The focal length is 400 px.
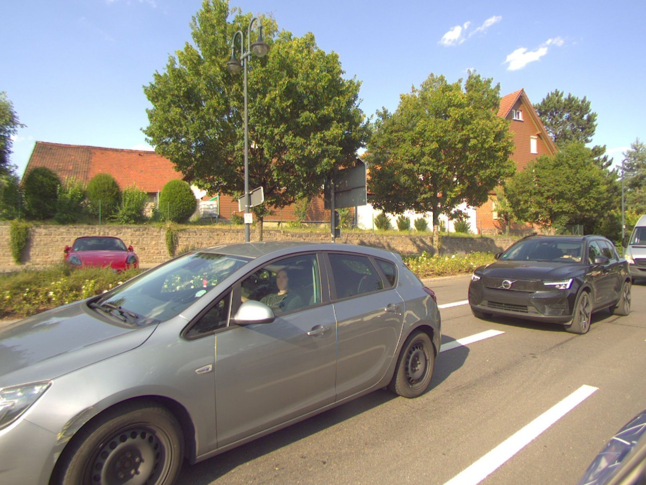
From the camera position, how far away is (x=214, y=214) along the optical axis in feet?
83.8

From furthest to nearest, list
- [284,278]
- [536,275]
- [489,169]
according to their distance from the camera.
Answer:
[489,169], [536,275], [284,278]

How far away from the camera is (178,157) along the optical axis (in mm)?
12756

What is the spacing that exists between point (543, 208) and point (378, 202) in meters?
10.3

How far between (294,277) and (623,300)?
26.8ft

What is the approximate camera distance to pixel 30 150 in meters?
36.2

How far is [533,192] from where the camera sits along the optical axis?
80.3ft

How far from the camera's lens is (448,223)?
112ft

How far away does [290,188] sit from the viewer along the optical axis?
13880 millimetres

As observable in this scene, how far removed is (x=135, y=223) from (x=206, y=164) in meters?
10.2

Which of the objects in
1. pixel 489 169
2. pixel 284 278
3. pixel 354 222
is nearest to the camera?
pixel 284 278

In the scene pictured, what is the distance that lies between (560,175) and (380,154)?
37.7ft

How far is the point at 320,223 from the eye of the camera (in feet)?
94.4

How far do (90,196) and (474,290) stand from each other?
66.0ft

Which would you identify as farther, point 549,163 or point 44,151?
point 44,151

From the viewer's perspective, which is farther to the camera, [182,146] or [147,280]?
[182,146]

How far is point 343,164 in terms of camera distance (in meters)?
16.1

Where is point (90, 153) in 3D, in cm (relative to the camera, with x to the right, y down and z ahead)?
(-2306, -846, 3873)

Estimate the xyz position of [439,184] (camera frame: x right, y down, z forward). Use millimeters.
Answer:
(5192, -2509, 18409)

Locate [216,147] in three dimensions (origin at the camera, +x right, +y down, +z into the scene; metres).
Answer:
(-3.33, -2.84, 12.39)

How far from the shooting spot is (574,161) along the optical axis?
2341 centimetres

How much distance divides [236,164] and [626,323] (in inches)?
439

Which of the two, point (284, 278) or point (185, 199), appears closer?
point (284, 278)
